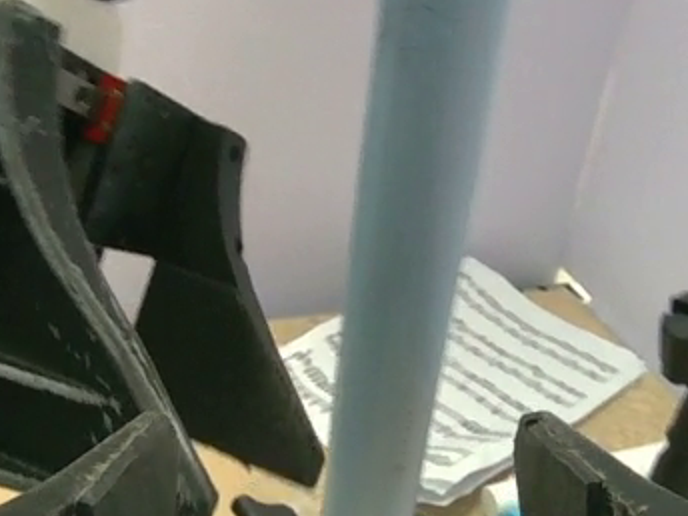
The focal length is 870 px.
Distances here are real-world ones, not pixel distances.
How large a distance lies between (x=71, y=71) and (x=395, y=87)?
0.469ft

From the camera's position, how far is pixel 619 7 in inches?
31.23

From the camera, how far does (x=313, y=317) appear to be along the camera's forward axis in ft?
2.538

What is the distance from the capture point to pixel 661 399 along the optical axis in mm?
714

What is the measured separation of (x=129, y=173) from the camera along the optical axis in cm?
26.0

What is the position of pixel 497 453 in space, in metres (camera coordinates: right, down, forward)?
(0.108, 0.138, 0.605)

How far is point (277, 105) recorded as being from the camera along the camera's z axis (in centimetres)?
72.0

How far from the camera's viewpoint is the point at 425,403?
0.153m

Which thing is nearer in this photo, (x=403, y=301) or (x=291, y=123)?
(x=403, y=301)

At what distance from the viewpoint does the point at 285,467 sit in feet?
0.870

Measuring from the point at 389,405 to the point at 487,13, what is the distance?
0.222ft

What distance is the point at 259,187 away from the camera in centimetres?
74.9

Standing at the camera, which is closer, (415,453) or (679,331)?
(415,453)

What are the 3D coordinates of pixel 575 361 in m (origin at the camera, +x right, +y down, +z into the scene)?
(0.200, 0.090, 0.744)

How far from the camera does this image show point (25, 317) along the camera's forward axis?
191mm

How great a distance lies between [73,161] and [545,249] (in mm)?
718

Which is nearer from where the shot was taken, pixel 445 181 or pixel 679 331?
pixel 445 181

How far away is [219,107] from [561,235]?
391 mm

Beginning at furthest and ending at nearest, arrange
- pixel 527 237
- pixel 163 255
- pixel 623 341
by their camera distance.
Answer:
pixel 527 237
pixel 623 341
pixel 163 255

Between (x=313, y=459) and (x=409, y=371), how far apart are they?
12.7 centimetres

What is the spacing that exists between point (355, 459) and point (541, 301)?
2.386 ft

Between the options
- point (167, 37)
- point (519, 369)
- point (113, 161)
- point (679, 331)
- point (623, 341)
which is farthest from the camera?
point (623, 341)

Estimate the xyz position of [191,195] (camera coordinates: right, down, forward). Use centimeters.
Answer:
(-4.9, -2.0, 28.4)
